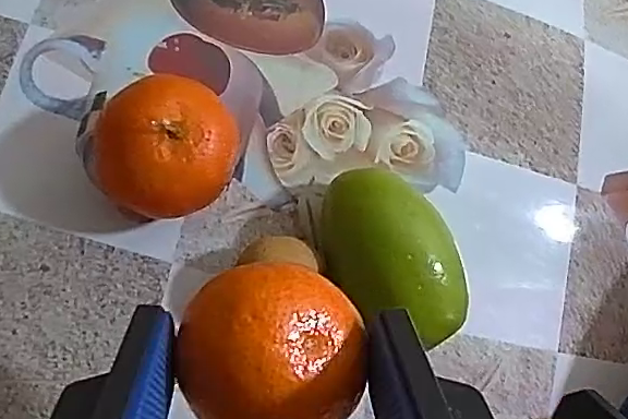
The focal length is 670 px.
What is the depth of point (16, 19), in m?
0.20
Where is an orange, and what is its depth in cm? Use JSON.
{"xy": [273, 346], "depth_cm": 10.8}
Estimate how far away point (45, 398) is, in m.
0.17
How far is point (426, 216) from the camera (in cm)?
17.7
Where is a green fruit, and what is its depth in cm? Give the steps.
Pixel: (388, 243)
Edge pixels: (332, 182), (456, 332)
Span in the image = sqrt((456 - 332)^2 + (332 - 182)^2) = 195 px
Actual span: about 5.4 cm
Distance from the camera = focal length * actual span / span in the image = 670 * 5.4 / 195 = 18.6 cm
